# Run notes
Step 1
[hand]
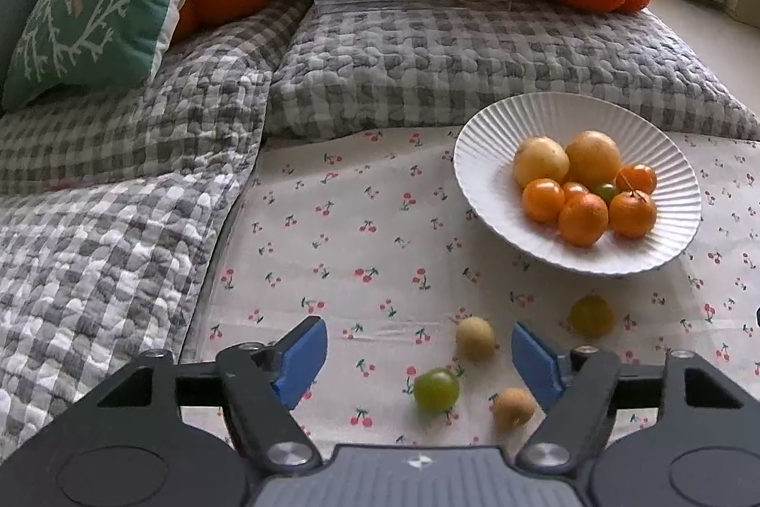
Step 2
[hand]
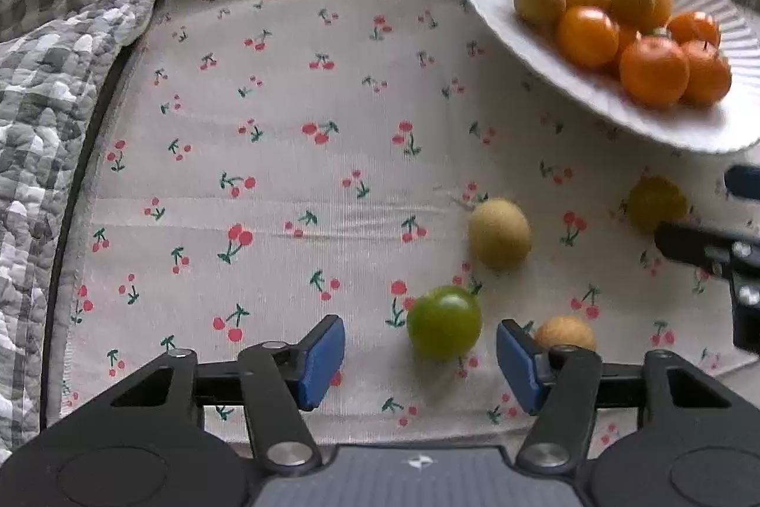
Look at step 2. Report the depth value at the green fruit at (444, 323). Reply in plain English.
That's 15.3 cm.

